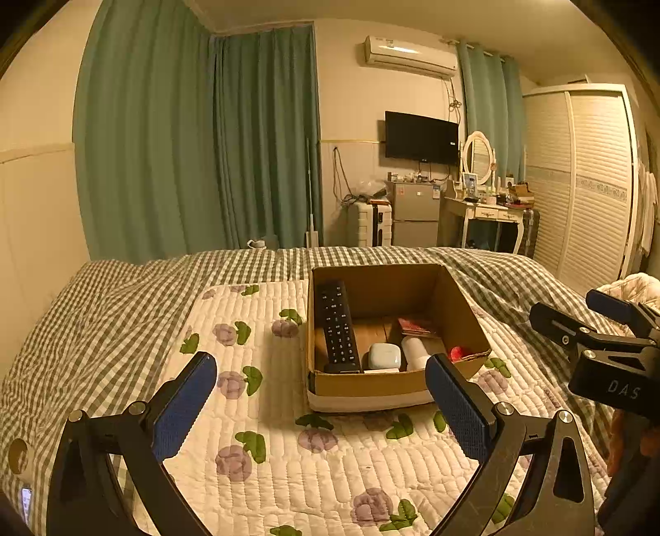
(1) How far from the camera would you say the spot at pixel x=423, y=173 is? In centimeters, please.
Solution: Approximately 202.9 centimeters.
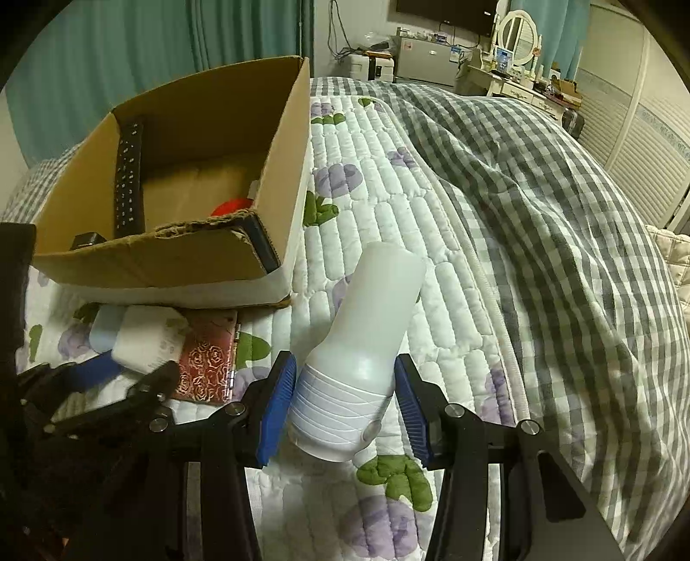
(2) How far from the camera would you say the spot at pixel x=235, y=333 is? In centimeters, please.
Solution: Approximately 17.3 centimeters.
